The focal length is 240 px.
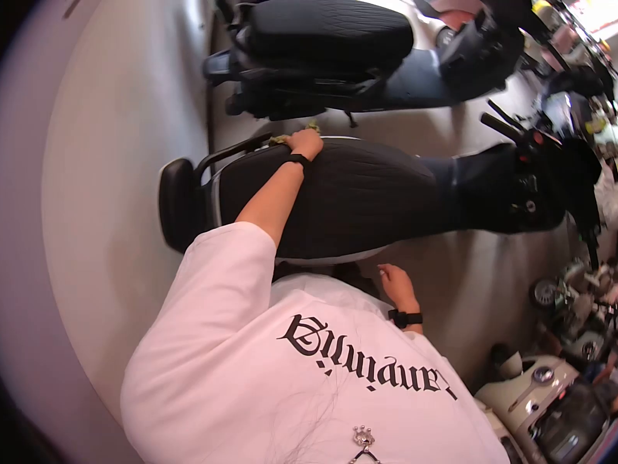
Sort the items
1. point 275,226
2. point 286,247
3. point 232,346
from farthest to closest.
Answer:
point 286,247, point 275,226, point 232,346

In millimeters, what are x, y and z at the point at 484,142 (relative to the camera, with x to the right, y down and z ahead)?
(1285, -653, 1311)

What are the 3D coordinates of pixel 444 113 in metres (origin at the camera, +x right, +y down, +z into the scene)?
(0.934, -0.827, 1.315)

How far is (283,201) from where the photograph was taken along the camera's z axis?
1.284ft

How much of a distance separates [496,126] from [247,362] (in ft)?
2.36

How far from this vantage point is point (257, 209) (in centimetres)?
35.2

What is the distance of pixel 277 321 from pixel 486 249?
1779 millimetres

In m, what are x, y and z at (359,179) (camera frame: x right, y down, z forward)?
(0.139, -0.146, 0.646)

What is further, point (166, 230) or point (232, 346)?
point (166, 230)

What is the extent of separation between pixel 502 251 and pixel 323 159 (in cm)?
169.3

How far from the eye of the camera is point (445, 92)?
1.10 metres

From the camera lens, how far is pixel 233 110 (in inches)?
42.37

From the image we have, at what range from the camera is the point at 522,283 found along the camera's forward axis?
136.6 cm

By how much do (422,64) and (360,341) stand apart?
1.39 metres

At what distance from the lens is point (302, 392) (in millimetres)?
161

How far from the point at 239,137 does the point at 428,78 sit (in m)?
1.23

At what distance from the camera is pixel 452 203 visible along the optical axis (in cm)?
102.0

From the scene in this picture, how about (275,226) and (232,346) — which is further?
(275,226)

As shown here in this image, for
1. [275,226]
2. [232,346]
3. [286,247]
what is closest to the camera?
[232,346]

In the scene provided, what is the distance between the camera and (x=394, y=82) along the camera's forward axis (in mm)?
922

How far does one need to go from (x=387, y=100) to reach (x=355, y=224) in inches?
27.83

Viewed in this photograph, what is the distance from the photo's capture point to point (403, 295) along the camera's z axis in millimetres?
486
